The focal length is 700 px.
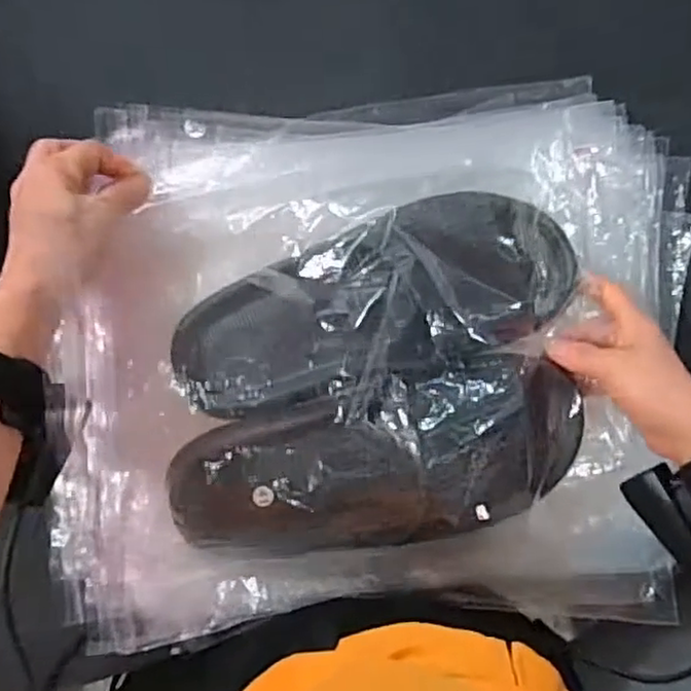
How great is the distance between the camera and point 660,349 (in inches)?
16.99

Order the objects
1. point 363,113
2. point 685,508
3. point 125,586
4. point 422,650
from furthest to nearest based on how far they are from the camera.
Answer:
point 363,113
point 125,586
point 685,508
point 422,650

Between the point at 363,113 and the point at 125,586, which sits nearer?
the point at 125,586

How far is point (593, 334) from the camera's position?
1.556 ft

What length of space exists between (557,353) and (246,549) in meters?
0.240

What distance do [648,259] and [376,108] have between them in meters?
0.233

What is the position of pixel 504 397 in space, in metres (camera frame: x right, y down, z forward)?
(0.098, 0.032, 0.430)

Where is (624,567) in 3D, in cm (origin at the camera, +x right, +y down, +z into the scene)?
(19.6, 15.5, 48.1)

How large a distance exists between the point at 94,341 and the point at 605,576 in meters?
0.385

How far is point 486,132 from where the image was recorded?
49.2 cm

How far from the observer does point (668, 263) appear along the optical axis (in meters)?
0.511

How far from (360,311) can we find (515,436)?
12.5 centimetres

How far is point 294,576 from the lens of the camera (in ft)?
1.498

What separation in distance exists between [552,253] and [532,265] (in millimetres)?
22

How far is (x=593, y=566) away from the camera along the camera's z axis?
484 mm

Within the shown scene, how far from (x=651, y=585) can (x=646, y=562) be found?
17mm

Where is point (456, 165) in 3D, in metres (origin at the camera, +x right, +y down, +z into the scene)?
(0.076, -0.123, 0.487)

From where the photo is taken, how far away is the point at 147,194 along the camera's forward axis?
0.465 metres

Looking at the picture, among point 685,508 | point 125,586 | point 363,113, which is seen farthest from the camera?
point 363,113

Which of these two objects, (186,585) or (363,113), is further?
(363,113)

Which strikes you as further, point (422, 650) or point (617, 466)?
point (617, 466)

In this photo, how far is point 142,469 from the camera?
1.547 ft

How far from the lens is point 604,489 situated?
479 millimetres
